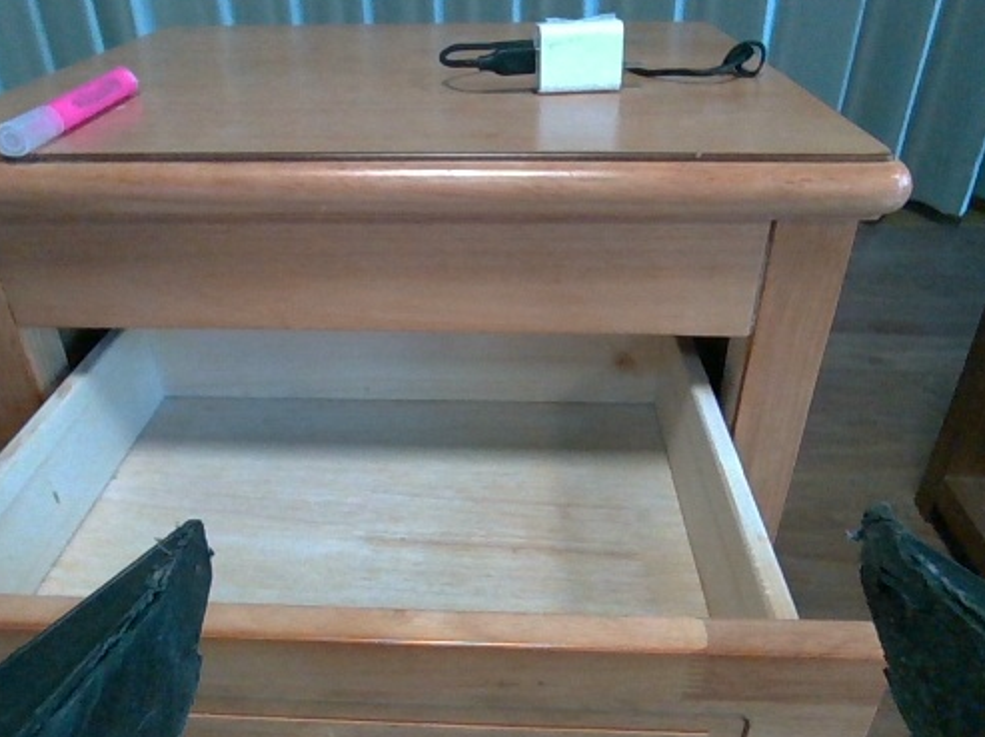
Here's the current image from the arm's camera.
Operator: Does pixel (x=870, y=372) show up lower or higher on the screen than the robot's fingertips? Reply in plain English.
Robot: In the photo, pixel (x=870, y=372) appears higher than the robot's fingertips.
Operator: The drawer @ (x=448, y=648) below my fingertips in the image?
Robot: Yep.
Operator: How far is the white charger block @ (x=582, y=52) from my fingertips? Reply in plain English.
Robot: Distance from the claw tips to the white charger block @ (x=582, y=52) is estimated at 39.6 cm.
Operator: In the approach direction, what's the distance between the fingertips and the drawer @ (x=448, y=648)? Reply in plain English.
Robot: The drawer @ (x=448, y=648) lies ahead of the gripper tips, along the gripper axis, by 9.0 cm.
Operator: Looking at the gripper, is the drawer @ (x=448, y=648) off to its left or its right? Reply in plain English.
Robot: To bring the tool in line with the drawer @ (x=448, y=648), nudge it left.
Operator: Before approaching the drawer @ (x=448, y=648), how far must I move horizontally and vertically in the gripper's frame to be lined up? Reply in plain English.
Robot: To line the gripper up with the drawer @ (x=448, y=648) in its own frame, it should move 1.1 cm left and 12.6 cm down.
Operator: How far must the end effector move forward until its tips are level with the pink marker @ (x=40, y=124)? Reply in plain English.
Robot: The gripper's remaining advance to be level with the pink marker @ (x=40, y=124) is 30.4 cm.
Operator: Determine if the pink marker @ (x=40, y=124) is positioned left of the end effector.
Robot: Yep
